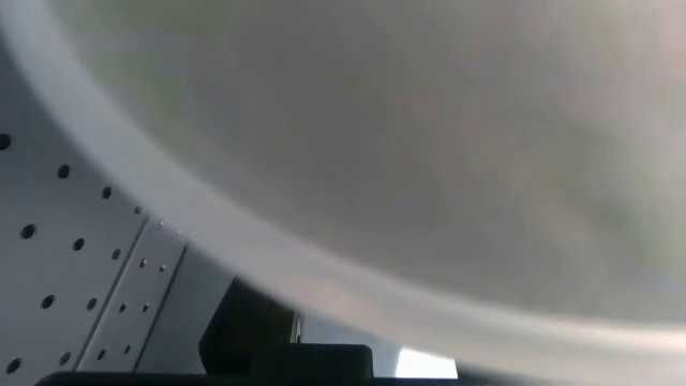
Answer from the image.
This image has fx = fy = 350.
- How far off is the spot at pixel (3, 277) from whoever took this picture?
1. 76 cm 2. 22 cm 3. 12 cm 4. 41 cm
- 3
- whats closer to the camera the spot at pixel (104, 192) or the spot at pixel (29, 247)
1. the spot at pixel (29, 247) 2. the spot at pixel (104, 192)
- 1
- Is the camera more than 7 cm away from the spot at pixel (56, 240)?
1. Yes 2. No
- 1
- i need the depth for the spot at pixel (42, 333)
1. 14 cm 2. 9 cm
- 1
